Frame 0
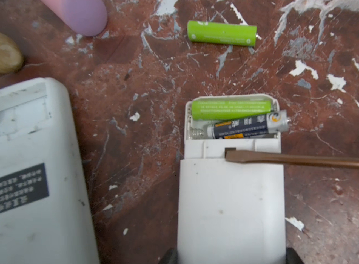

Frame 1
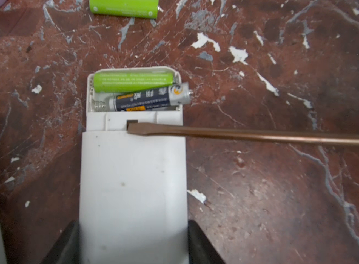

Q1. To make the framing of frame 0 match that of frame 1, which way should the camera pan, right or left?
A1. Right.

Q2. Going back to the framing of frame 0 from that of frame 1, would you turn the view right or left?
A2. Left.

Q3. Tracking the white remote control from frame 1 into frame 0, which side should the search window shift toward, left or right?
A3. Right.

